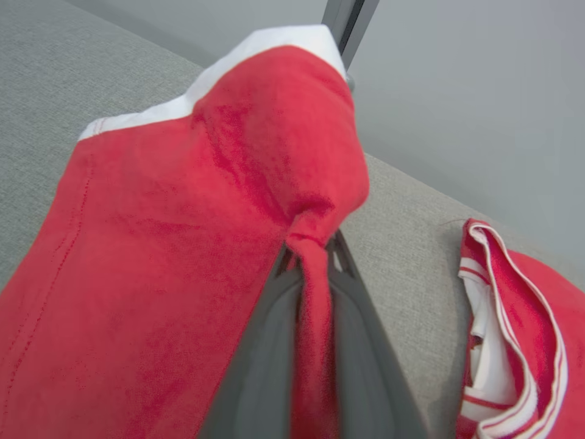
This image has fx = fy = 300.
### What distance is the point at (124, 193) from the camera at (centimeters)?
14.1 cm

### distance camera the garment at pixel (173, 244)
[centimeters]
13.1 cm

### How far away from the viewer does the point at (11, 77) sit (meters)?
0.215 m

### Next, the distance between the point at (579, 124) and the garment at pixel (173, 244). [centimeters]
52.6 cm

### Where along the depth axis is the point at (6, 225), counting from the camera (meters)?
0.170 m

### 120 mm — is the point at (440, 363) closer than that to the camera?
no

